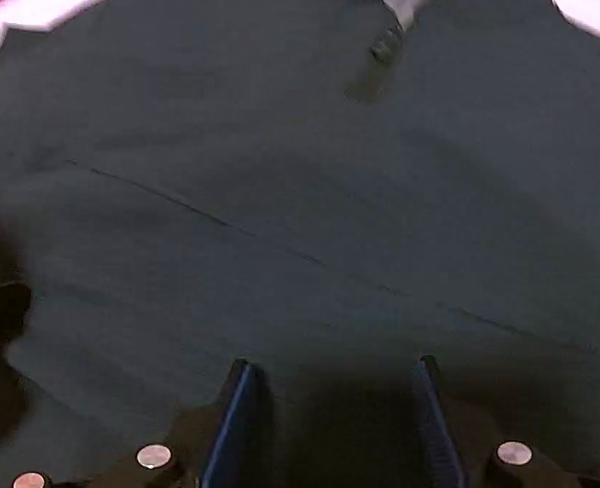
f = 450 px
lens-to-spot at 568,304 distance: 11.3 cm
greater camera distance (the spot at 407,211, the spot at 343,86): the spot at 343,86
est. distance the spot at 568,119 to the spot at 407,211: 10.3 cm
